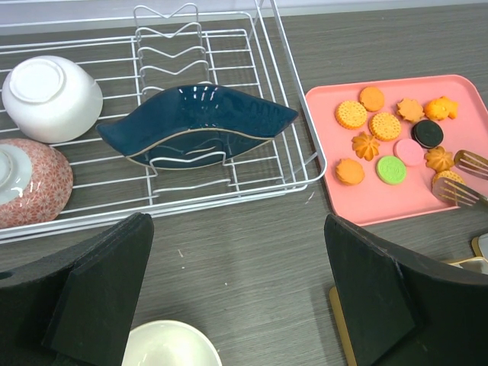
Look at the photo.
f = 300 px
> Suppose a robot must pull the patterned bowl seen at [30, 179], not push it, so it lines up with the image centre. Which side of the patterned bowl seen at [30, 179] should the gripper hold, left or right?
right
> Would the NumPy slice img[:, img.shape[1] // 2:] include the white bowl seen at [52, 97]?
no
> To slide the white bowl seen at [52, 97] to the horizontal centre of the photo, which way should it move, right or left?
right
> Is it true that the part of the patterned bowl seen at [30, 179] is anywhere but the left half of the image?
no
